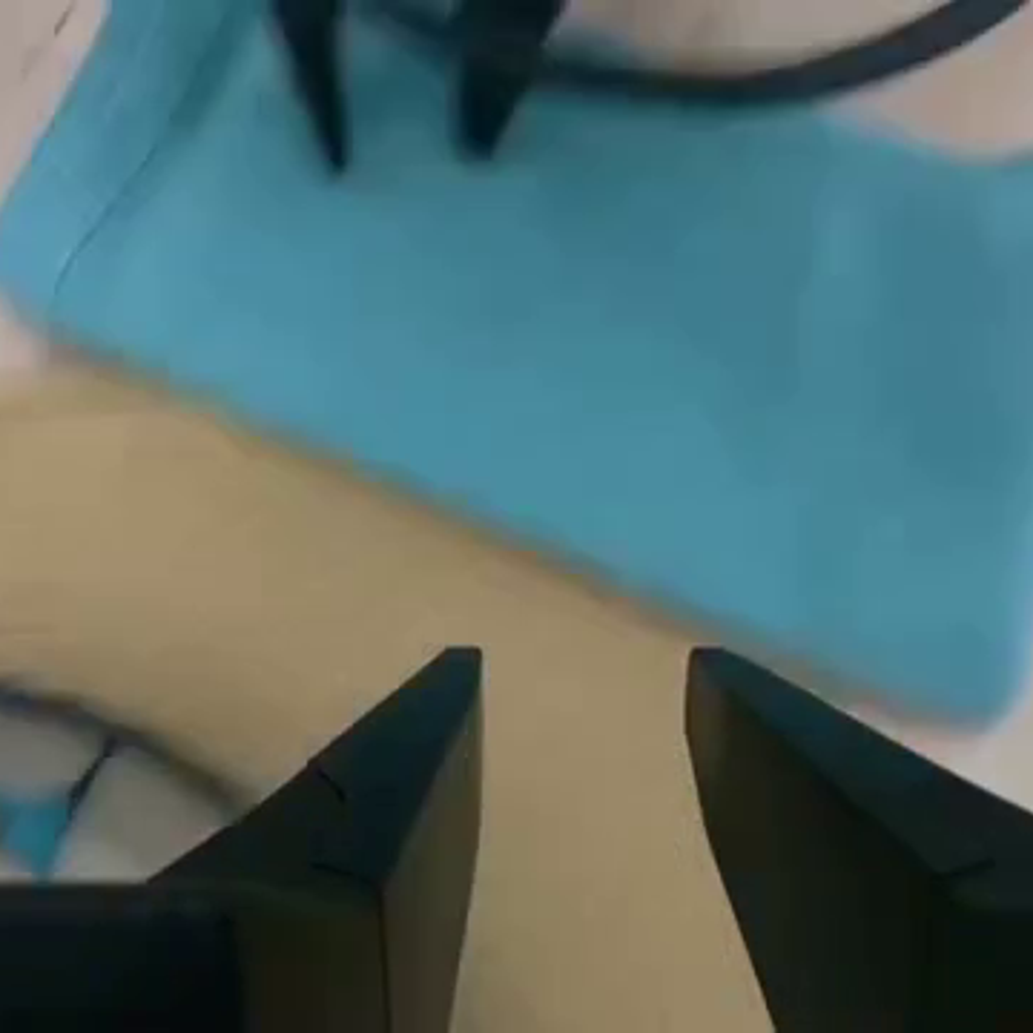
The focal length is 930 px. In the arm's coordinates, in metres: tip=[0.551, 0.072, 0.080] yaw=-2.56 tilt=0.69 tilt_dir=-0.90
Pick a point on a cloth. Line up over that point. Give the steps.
Cloth: at (724, 342)
Spot straight below the gripper: (582, 746)
Gap right in the picture ≈ 0.032 m
Gap up in the picture ≈ 0.084 m
Picture right, in the arm's axes = (cos(yaw), sin(yaw)) = (cos(-2.56), sin(-2.56)) = (-0.836, -0.549)
Picture up, in the arm's axes = (-sin(yaw), cos(yaw)) = (0.549, -0.836)
Move = gap right * picture right + gap up * picture up = 0.032 * (-0.836, -0.549) + 0.084 * (0.549, -0.836) = (0.019, -0.088) m
Target = tip + move = (0.551, 0.072) + (0.019, -0.088) = (0.570, -0.016) m
Distance to move = sqrt(0.019^2 + (-0.088)^2) = 0.090 m
Lined up to begin with (within 0.02 m)? 0.090 >= 0.02, so no
